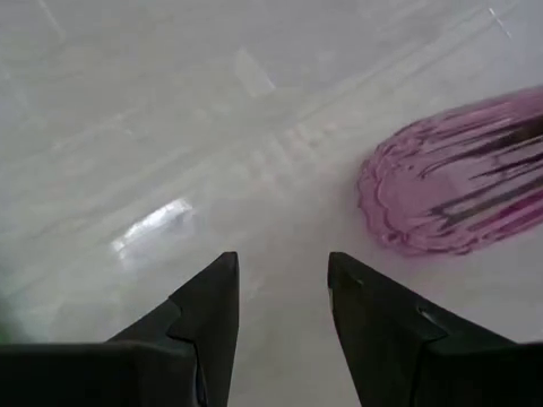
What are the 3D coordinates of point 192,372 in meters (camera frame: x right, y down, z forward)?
(-0.012, 0.027, 0.056)

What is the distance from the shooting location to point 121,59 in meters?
0.20

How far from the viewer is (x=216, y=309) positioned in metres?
0.07

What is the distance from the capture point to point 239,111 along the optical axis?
0.21m

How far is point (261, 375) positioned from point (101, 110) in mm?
157

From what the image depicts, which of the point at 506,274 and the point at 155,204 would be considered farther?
the point at 506,274

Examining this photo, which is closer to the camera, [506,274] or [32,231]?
[32,231]

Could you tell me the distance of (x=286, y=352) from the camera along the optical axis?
0.18 m

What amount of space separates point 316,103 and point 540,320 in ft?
0.62

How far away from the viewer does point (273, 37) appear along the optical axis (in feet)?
0.75

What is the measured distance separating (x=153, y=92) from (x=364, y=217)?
0.14 m

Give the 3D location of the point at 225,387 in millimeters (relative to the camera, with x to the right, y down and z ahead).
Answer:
(-11, 43, 85)

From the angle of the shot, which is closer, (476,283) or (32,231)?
(32,231)

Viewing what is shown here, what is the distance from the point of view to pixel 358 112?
9.14 inches

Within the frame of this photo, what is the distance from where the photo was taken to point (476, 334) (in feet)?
0.20

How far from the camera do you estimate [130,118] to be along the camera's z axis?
189 millimetres

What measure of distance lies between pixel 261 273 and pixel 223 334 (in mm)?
110

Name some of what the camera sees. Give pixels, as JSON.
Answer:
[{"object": "pink vase", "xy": [497, 170]}]
